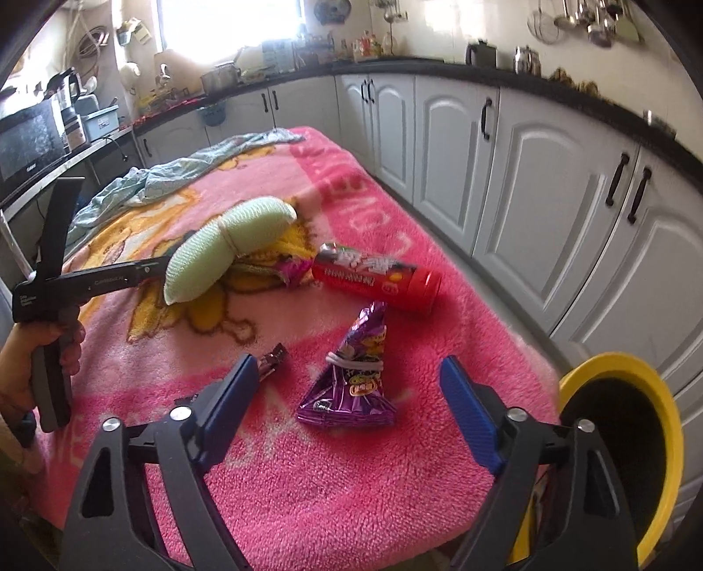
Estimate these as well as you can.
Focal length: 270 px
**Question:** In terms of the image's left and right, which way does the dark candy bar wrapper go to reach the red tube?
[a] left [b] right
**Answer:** b

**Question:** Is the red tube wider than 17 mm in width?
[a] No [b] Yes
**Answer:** b

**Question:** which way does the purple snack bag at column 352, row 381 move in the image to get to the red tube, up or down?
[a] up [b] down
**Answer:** a

